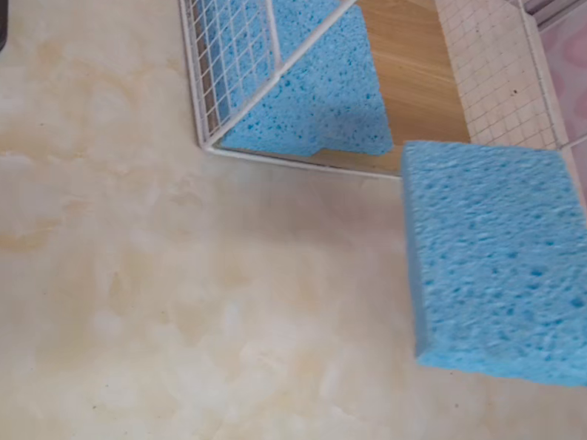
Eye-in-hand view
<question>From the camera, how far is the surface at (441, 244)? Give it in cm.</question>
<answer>Around 23.9 cm.</answer>
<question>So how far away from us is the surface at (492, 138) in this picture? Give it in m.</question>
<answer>Around 0.576 m.</answer>
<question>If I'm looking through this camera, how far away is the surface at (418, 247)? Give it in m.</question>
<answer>Around 0.237 m.</answer>
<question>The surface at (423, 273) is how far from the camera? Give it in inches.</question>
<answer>Around 9.0 in.</answer>
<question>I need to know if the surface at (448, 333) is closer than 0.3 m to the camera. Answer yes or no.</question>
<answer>Yes.</answer>
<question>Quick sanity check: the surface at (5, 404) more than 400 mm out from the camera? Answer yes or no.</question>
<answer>No.</answer>
